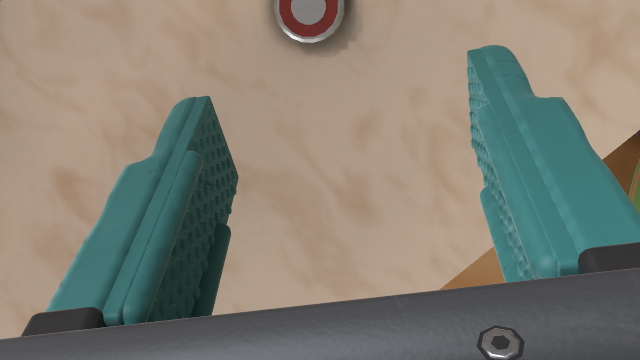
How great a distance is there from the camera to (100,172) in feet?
0.970

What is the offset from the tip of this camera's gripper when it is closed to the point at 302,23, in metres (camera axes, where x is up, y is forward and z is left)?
(0.054, 0.103, 0.014)

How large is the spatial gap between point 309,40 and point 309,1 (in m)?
0.017

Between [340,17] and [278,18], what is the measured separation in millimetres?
28

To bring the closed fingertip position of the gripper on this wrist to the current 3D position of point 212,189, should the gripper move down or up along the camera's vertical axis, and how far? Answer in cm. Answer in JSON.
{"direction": "down", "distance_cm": 1.9}

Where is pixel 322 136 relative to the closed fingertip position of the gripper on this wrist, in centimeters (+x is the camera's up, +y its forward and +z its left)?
(0.5, 12.6, 0.5)

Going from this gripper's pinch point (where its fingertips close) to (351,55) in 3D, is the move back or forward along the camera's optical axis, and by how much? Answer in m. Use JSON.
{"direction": "forward", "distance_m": 0.114}

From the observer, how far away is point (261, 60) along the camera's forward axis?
0.891ft

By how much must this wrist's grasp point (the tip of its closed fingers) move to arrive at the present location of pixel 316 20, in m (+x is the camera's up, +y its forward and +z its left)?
(0.056, 0.102, 0.008)

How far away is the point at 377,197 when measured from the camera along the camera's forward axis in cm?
28.4

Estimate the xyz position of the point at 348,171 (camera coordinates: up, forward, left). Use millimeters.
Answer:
(4, 282, -14)

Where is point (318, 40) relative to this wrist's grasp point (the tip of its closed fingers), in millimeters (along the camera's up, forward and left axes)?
(47, 105, 7)

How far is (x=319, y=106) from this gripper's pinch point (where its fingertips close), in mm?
124

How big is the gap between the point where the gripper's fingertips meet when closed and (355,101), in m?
0.122

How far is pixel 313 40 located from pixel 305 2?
17 millimetres

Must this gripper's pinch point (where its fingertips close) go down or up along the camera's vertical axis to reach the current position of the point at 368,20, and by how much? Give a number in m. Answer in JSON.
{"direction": "up", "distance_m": 0.058}

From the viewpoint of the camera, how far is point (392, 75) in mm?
267

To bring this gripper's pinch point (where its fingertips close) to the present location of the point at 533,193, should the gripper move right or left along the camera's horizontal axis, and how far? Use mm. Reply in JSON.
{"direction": "right", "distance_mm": 29}

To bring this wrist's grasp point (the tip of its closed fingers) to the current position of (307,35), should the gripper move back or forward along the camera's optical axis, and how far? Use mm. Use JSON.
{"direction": "forward", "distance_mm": 104}

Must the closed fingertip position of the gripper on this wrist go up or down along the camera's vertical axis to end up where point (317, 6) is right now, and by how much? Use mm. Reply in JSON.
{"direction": "up", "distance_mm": 61}
